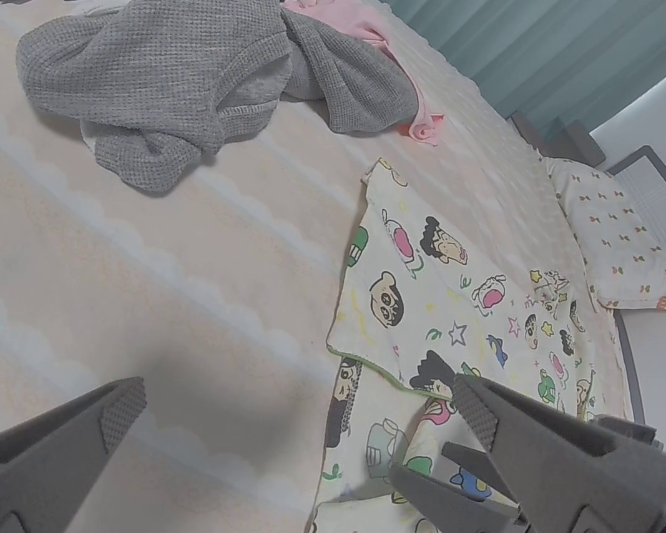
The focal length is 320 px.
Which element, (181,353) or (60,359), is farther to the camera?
(181,353)

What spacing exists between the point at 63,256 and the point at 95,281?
2.2 cm

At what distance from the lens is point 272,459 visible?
0.16m

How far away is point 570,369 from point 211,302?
0.52 meters

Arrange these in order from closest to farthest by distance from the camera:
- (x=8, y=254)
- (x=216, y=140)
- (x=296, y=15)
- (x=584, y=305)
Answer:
(x=8, y=254) → (x=216, y=140) → (x=296, y=15) → (x=584, y=305)

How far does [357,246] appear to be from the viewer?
0.26 metres

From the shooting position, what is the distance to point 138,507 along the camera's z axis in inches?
4.52

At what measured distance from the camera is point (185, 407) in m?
0.15

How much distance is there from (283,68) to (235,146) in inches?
2.97

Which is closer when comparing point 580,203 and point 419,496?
point 419,496

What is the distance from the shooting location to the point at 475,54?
3.897ft

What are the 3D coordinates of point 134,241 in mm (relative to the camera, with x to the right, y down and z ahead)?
(-113, -12, 163)

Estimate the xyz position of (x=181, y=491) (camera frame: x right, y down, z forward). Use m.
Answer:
(-0.069, 0.110, 0.130)

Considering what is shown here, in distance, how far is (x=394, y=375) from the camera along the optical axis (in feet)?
0.74

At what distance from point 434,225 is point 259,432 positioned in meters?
0.26

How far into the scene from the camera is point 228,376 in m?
0.17

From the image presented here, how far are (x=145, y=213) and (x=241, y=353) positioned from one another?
102 millimetres

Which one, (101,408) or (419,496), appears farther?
(419,496)

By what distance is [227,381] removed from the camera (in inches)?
6.60

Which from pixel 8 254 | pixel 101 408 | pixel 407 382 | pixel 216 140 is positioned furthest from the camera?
pixel 407 382

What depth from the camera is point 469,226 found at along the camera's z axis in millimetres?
421

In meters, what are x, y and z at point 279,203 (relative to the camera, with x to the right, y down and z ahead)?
(-0.041, -0.048, 0.244)

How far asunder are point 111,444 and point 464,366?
0.28 m
